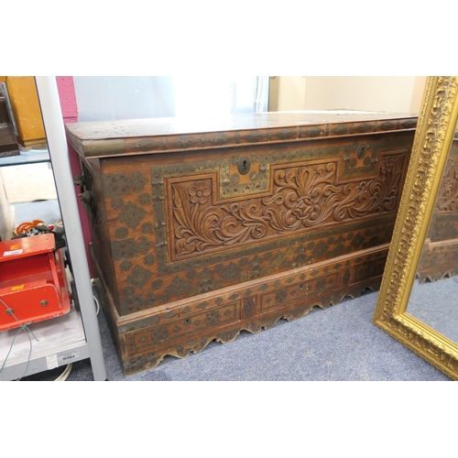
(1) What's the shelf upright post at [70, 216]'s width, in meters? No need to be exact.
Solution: 0.04 m
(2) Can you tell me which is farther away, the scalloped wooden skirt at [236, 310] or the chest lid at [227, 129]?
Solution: the scalloped wooden skirt
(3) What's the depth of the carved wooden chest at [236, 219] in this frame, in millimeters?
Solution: 1681 mm
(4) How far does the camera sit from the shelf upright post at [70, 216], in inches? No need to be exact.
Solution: 55 in
